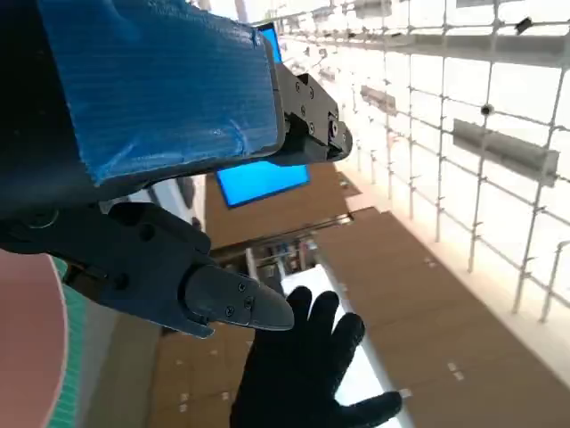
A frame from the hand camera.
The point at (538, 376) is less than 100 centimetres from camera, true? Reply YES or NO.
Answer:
NO
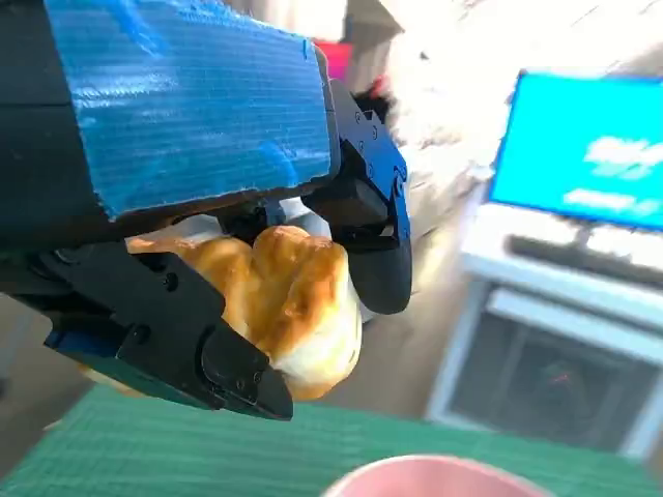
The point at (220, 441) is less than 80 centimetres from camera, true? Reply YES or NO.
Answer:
YES
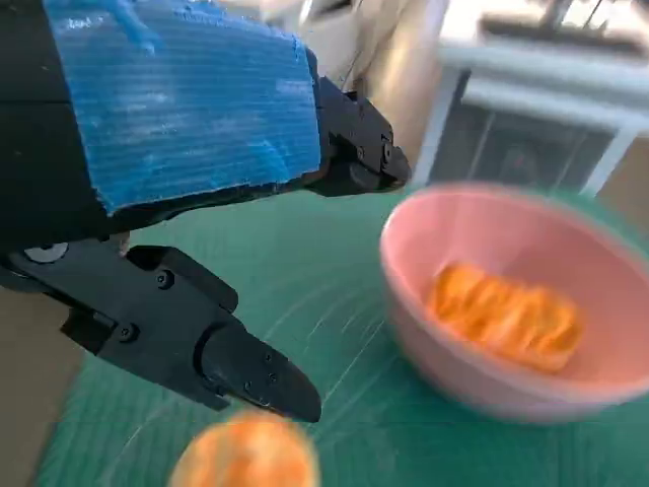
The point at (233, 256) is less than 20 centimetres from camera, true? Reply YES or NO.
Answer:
NO
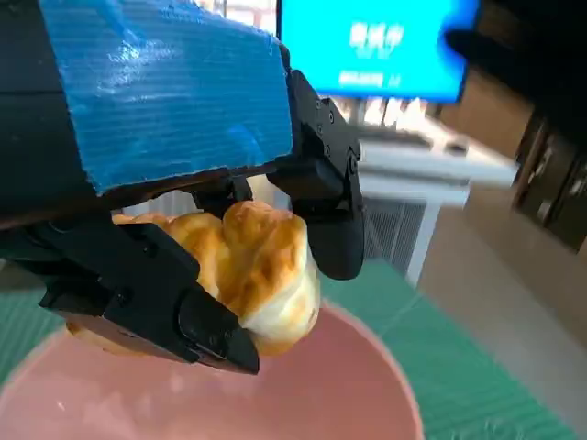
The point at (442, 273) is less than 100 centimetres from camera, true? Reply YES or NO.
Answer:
NO
